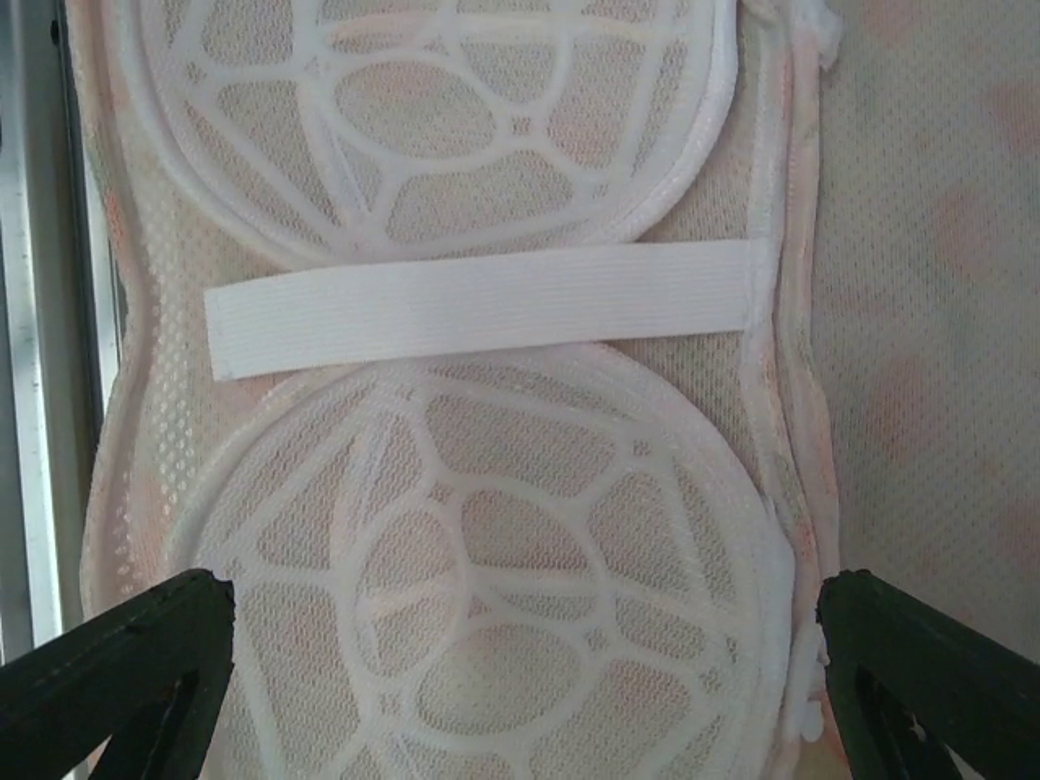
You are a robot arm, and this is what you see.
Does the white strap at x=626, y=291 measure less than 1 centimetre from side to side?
Nope.
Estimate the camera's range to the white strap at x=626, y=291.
The white strap at x=626, y=291 sits about 17.6 centimetres away.
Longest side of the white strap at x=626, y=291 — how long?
It comes to about 15.3 centimetres.
